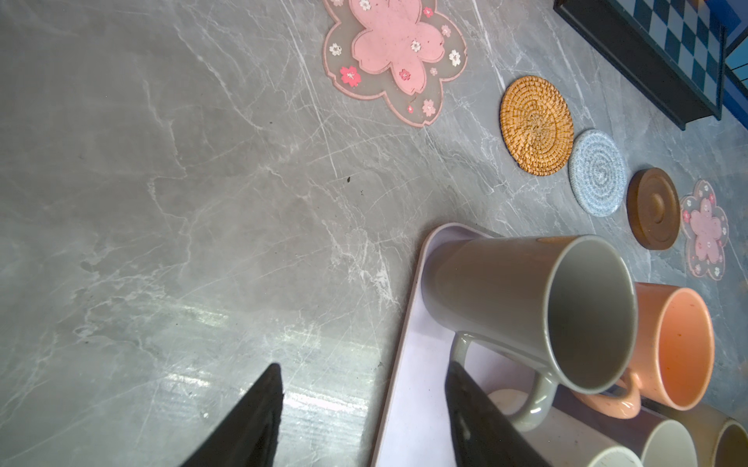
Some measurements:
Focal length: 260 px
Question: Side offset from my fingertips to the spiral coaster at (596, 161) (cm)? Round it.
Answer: right: 30

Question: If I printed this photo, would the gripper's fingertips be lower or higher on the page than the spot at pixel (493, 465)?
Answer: higher

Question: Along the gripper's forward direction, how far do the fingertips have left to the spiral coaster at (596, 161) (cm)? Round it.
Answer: 27

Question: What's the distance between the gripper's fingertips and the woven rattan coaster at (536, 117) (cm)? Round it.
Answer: 33

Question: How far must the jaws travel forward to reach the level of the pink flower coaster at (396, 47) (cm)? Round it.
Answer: 23

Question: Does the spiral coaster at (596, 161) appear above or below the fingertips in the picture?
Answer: above

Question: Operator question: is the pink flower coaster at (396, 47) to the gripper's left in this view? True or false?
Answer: false

